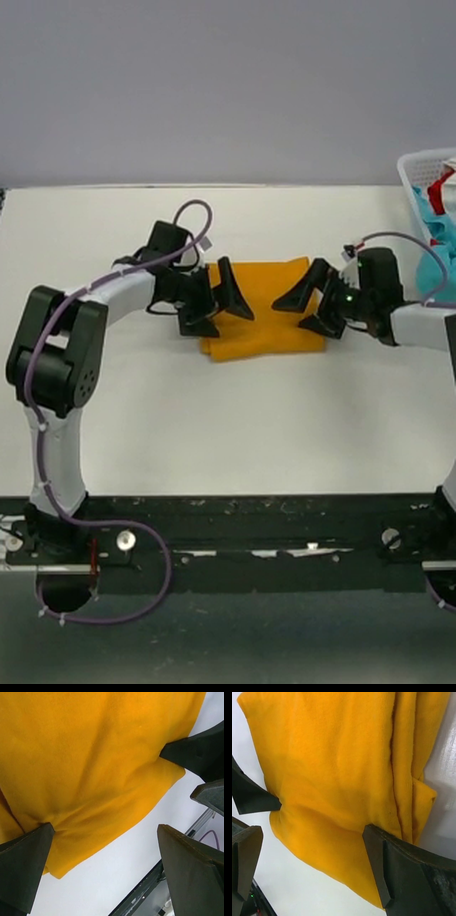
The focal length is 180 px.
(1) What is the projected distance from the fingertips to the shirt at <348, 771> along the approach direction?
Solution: Estimated 2.9 cm.
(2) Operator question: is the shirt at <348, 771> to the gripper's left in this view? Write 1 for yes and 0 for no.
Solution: 0
